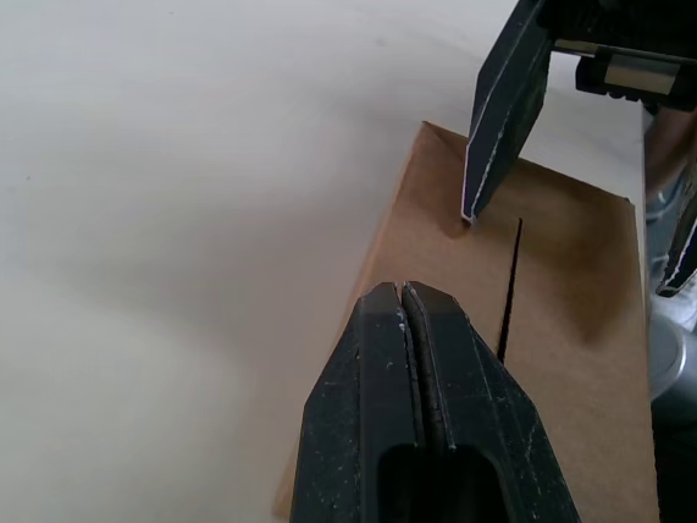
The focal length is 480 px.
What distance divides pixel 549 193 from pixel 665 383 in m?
0.284

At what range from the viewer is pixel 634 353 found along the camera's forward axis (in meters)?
0.111

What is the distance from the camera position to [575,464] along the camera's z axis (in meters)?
0.092

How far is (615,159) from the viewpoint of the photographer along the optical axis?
27.0 centimetres

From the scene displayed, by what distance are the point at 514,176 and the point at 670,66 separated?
5.7 centimetres

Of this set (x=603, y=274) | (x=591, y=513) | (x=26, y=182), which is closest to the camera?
(x=591, y=513)

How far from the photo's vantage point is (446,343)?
0.068 meters

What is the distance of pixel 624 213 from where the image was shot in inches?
5.36

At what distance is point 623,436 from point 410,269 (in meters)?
0.056

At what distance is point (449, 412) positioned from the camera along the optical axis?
0.059 metres

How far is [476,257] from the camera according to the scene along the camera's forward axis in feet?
0.386

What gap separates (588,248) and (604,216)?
1.4 centimetres

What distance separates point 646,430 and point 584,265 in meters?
0.042

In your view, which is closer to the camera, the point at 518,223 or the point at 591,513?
the point at 591,513

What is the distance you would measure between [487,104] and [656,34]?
2.22 inches

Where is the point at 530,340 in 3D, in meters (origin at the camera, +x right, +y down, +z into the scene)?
(0.041, 0.018, 0.108)

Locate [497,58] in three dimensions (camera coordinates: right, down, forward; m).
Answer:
(0.040, -0.055, 0.128)

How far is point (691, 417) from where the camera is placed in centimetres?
33.3

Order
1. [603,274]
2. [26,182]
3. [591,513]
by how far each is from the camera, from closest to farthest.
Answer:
[591,513]
[603,274]
[26,182]

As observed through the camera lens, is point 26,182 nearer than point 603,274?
No

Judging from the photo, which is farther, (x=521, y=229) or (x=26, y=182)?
(x=26, y=182)

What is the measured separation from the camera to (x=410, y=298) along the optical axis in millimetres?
86

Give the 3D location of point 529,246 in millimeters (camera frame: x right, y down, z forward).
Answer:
(46, -4, 123)
